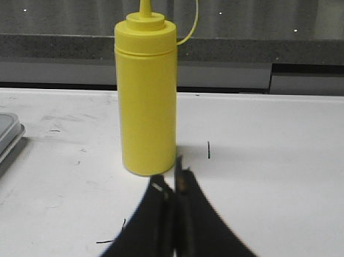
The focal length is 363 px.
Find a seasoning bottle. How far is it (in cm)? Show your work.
Pixel: (147, 105)
Edge pixels: (117, 79), (176, 79)
Apparent size = 176 - 117 = 59 px
Physical size ≈ 5.8 cm
Distance from the camera = focal length × physical size / apparent size = 363 × 5.8 / 59 = 35.7 cm
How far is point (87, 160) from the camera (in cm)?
43.1
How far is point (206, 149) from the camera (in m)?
0.450
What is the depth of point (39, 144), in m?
0.461
